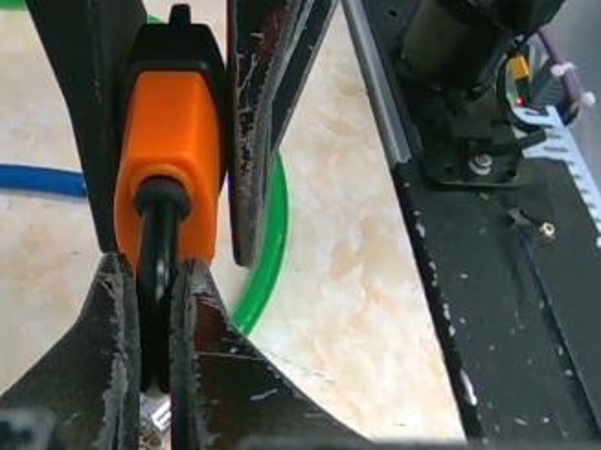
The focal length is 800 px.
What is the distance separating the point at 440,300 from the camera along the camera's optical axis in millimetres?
446

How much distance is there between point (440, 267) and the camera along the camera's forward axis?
458 millimetres

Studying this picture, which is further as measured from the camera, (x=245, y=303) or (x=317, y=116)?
(x=317, y=116)

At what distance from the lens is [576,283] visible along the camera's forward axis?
1.563 feet

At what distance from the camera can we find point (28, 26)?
47.4cm

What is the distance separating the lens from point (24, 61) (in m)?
0.456

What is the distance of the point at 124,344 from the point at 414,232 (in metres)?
0.381

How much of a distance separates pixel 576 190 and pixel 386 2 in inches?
7.11

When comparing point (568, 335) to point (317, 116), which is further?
point (317, 116)

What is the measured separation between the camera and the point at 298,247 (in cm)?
43.9

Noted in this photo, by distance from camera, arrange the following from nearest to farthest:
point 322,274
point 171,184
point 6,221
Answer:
1. point 171,184
2. point 6,221
3. point 322,274

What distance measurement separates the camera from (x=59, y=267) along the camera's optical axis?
385 millimetres

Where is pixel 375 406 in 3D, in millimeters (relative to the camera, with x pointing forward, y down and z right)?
(398, 87, 34)

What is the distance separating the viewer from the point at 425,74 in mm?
523

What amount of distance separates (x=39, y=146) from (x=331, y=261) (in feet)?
0.566

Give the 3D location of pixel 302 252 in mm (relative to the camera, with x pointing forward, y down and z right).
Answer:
(437, 15, -1)

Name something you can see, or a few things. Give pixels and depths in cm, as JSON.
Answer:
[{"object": "black key", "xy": [158, 234], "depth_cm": 13.7}]

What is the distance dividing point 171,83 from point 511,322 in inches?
13.16
